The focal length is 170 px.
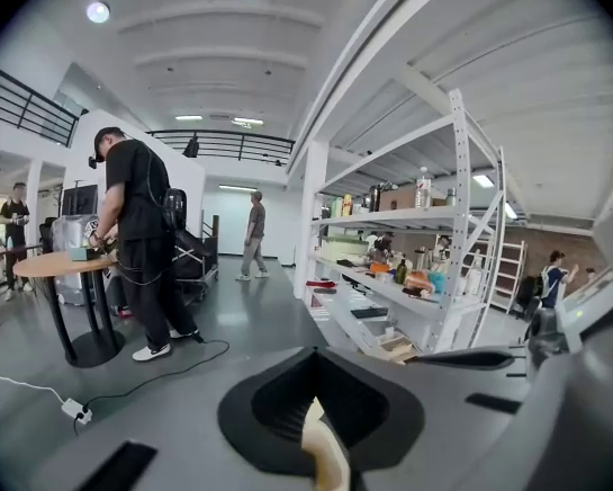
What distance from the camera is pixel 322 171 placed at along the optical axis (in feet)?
7.367

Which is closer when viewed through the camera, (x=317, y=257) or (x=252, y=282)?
(x=317, y=257)

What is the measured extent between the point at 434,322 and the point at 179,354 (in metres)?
1.647

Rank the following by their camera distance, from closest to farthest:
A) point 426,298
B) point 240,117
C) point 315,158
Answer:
1. point 426,298
2. point 315,158
3. point 240,117

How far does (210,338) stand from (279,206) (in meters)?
4.482

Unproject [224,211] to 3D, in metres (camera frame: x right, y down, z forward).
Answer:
(-2.449, -1.055, 4.836)

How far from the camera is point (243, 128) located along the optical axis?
5.771 meters

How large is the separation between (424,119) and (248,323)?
120.93 inches

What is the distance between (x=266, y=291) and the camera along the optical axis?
8.468 ft

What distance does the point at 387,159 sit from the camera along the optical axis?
3.377ft

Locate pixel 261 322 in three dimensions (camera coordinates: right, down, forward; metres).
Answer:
(-0.479, 0.800, 1.640)

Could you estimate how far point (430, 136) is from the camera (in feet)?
2.186

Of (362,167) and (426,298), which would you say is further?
(362,167)

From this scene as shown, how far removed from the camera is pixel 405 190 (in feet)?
2.758

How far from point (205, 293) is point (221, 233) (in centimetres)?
311.1

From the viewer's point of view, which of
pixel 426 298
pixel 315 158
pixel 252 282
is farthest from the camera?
pixel 252 282

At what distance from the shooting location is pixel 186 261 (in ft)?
6.645

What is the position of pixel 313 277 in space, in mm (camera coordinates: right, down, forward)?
(94, 451, 2347)

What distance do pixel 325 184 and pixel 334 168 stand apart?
1652 millimetres

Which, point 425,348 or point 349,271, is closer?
point 425,348

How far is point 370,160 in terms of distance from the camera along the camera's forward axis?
107.3cm

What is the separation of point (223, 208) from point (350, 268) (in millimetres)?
4697

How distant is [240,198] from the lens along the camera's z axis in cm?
493.5
